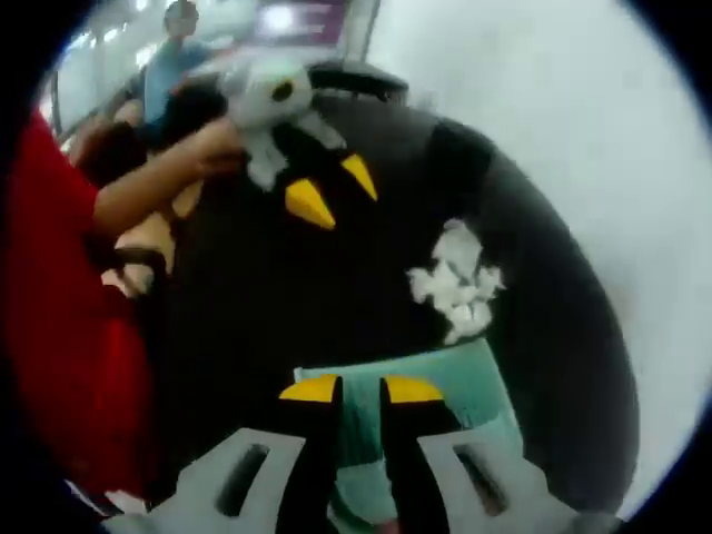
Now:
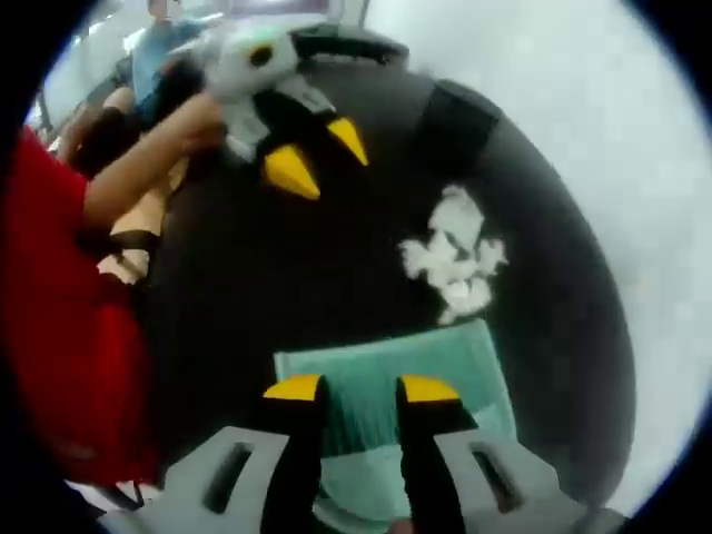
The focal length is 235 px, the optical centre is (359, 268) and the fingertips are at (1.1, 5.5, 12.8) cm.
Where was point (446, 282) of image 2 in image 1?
[450, 305]
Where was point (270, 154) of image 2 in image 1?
[290, 185]
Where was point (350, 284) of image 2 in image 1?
[363, 307]
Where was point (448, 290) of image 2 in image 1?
[453, 313]
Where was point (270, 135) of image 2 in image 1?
[289, 167]
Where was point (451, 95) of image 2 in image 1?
[452, 134]
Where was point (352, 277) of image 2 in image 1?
[364, 301]
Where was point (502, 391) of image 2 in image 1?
[507, 406]
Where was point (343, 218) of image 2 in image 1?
[355, 247]
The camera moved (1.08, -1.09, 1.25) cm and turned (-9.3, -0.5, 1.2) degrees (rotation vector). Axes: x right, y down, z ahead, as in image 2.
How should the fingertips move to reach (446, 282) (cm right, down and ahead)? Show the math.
Same point in image 1: (450, 305)
Lens distortion: too large to triangulate
Depth by eye ≈ 16.9 cm
Right of the camera ≈ 6.6 cm
Down from the camera ≈ 1.0 cm
From the fingertips = (right, down, depth) - fingertips = (6.6, 1.0, 16.9) - (1.1, 5.5, 12.8) = (5.5, -4.5, 4.1) cm
Would closing now pinch that exact spot? no
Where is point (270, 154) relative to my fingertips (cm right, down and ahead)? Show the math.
Same point in image 1: (290, 185)
Lens distortion: too large to triangulate
Depth by eye ≈ 15.6 cm
Right of the camera ≈ -6.8 cm
Down from the camera ≈ -8.8 cm
From the fingertips = (right, down, depth) - fingertips = (-6.8, -8.8, 15.6) - (1.1, 5.5, 12.8) = (-7.9, -14.3, 2.8) cm
Would closing now pinch that exact spot? no
